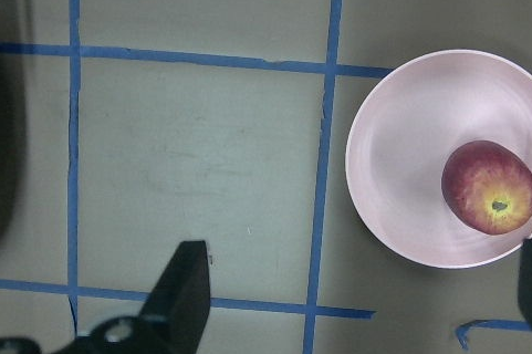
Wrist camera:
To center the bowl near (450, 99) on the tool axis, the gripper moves 8.6 cm to the right and 0.4 cm up.
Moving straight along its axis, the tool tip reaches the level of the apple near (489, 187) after 21.5 cm.
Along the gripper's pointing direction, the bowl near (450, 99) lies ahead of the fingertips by 28.1 cm.
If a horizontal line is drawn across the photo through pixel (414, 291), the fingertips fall above it.
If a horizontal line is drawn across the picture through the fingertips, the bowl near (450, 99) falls above it.
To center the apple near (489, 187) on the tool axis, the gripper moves 10.3 cm to the right and 5.1 cm down.
